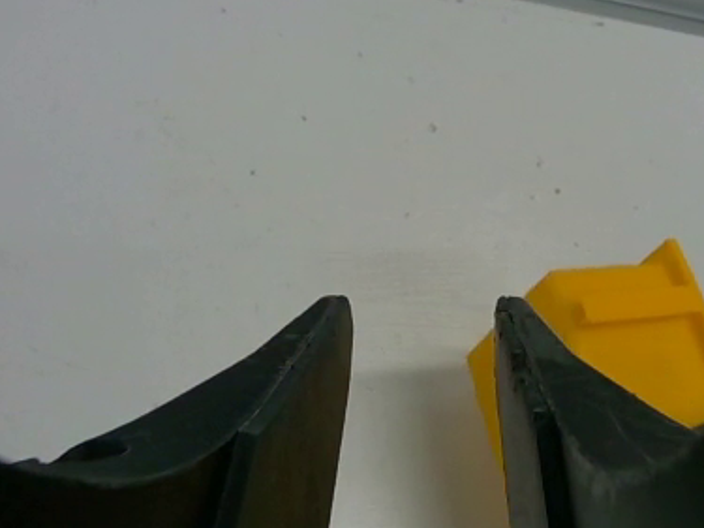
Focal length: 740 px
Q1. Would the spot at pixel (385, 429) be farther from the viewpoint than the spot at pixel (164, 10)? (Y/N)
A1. N

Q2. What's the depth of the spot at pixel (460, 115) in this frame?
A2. 21.4 in

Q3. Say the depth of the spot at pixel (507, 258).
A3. 19.3 in

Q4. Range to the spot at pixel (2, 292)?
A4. 16.1 in

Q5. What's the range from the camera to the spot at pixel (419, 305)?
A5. 18.0 in

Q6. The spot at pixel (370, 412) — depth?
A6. 16.5 in

